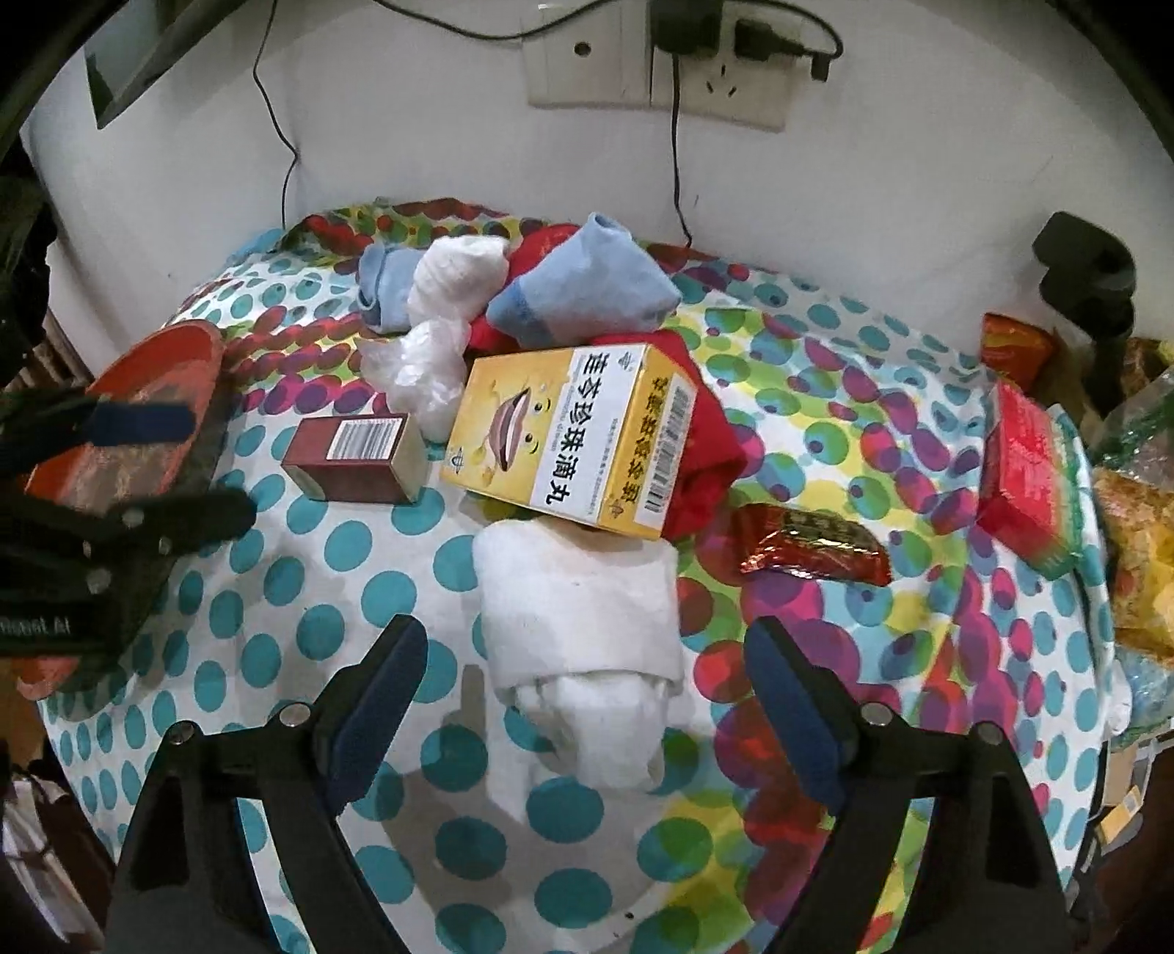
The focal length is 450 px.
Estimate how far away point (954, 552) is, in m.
0.146
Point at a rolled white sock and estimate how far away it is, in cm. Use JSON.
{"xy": [579, 624], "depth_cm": 11.4}
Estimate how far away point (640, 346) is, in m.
0.116
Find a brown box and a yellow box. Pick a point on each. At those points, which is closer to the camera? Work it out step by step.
Brown box: pixel (356, 458), depth ≈ 16.7 cm
Yellow box: pixel (573, 439), depth ≈ 12.4 cm
Comparison: 12.4 < 16.7
Answer: yellow box
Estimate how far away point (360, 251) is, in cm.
34.1
